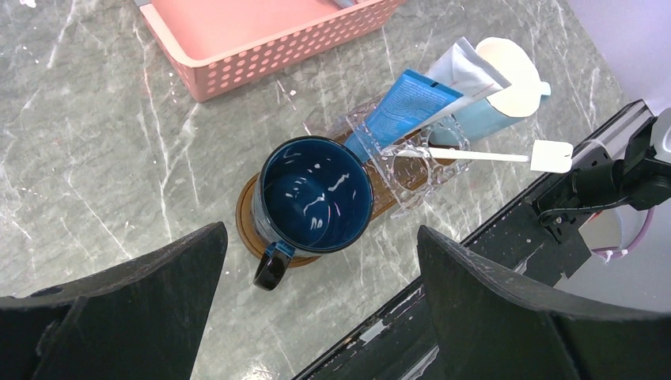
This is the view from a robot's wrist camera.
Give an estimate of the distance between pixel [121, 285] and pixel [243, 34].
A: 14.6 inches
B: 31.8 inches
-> A
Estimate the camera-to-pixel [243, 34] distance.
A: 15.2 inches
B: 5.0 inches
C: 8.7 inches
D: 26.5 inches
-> A
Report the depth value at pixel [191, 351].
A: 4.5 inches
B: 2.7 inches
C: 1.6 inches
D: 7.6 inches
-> A
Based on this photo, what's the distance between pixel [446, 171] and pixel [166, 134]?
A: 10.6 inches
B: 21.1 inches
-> A
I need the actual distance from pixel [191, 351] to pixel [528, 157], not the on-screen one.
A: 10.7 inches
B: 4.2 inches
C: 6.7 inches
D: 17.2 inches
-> A
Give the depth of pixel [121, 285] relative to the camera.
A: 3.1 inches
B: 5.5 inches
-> A
